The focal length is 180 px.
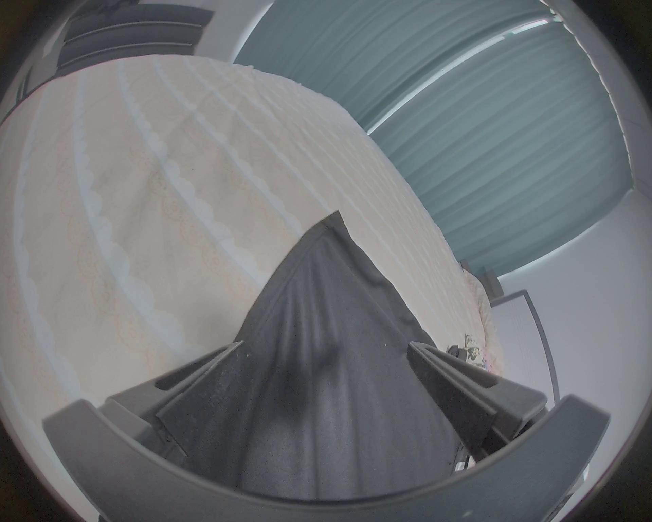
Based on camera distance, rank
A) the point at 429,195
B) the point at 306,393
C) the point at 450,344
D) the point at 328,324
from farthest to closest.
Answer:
the point at 429,195, the point at 450,344, the point at 328,324, the point at 306,393

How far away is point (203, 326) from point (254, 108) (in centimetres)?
35.9

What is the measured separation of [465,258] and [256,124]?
1879mm

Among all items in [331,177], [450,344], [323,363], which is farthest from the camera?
[450,344]

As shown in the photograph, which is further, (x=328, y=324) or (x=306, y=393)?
(x=328, y=324)

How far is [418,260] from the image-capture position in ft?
1.434

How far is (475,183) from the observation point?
101.1cm

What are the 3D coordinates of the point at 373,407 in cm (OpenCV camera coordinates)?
(5.1, 15.5, 14.8)

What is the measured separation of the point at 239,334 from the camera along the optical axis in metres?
0.112

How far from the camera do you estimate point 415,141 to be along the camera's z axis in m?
1.045

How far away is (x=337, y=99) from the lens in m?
1.054

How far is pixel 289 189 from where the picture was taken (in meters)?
0.213

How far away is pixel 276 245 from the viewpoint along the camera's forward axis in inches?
6.55

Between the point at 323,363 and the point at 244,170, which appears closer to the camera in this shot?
the point at 323,363

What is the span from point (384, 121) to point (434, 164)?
1.612 feet

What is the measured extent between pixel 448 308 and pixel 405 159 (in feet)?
3.829

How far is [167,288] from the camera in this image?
0.091 meters

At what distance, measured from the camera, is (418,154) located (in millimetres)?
1091

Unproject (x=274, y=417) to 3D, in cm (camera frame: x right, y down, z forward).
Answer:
(-3.4, 10.7, 9.2)

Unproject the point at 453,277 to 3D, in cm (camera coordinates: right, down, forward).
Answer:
(61.4, 8.0, 72.6)

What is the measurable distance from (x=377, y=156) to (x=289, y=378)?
0.872 meters

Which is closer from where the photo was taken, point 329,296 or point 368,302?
point 329,296

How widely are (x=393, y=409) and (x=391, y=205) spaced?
1.570 feet
